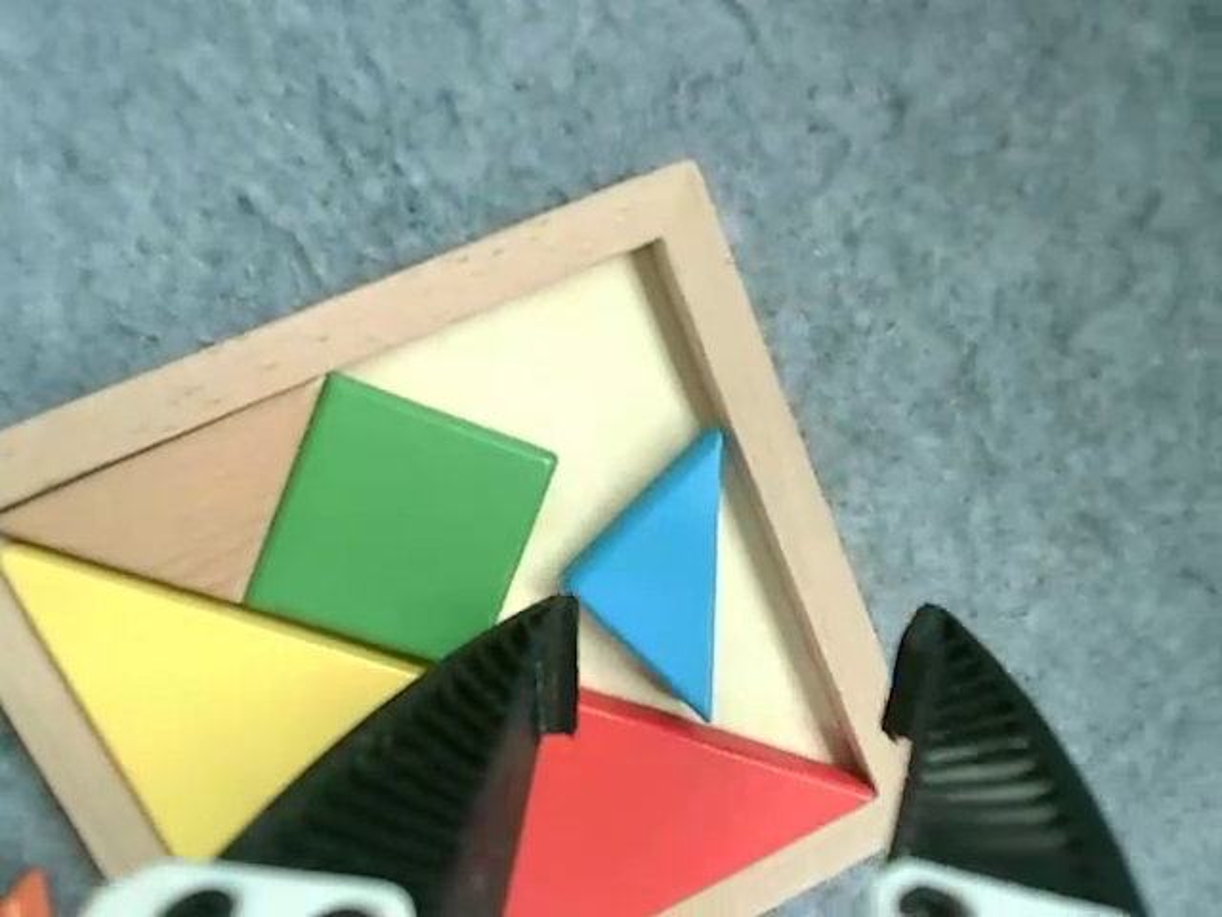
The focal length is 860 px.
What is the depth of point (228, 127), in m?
0.124
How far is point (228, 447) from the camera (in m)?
0.121
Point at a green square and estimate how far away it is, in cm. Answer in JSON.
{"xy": [409, 505], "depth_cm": 12.5}
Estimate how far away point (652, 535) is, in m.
0.133
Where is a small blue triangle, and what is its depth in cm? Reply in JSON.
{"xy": [646, 574], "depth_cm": 13.4}
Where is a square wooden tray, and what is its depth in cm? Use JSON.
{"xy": [613, 295], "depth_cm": 13.6}
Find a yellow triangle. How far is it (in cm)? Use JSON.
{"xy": [214, 702], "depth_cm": 12.4}
